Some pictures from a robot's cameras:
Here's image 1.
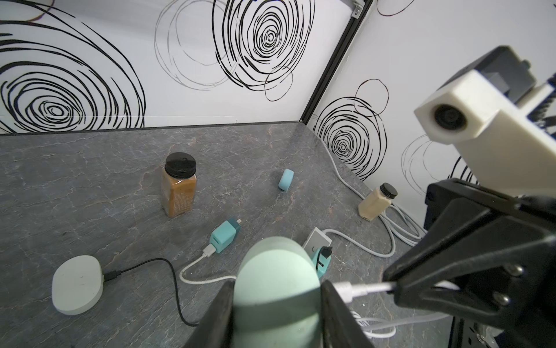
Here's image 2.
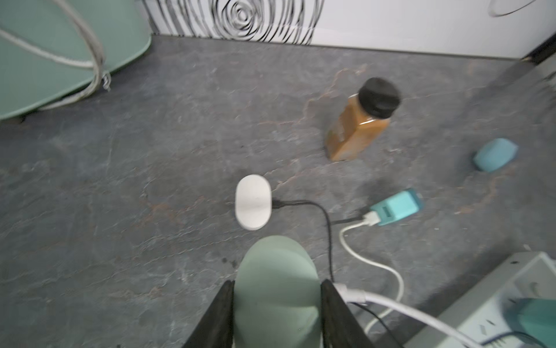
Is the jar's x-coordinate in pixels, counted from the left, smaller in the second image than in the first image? no
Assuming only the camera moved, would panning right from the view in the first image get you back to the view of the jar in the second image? no
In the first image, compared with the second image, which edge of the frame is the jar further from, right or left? right
